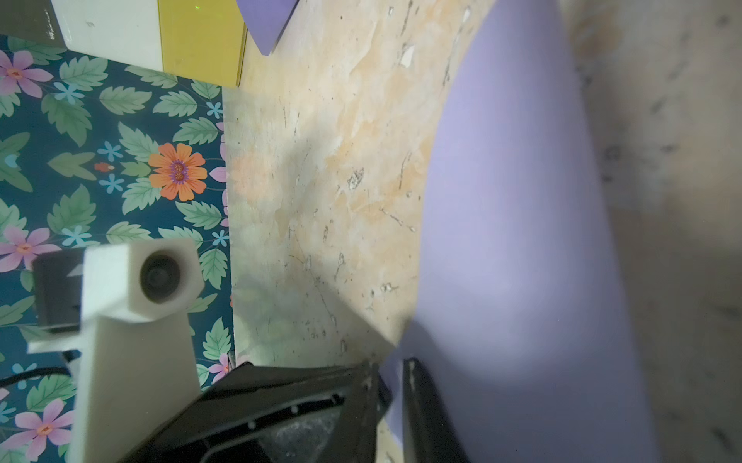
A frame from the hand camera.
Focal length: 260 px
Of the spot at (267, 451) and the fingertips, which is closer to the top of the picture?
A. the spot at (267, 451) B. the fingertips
B.
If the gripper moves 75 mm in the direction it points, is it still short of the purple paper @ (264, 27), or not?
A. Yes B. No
A.
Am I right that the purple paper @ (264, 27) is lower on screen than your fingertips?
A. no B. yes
A.
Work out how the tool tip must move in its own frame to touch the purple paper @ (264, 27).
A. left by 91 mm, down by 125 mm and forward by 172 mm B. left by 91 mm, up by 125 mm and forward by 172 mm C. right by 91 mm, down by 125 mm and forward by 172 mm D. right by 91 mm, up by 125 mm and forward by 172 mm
B.
